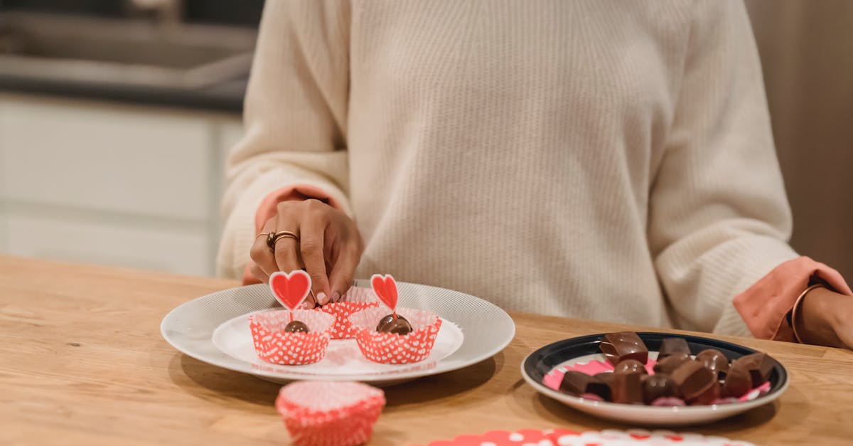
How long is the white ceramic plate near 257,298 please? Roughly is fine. 27 centimeters
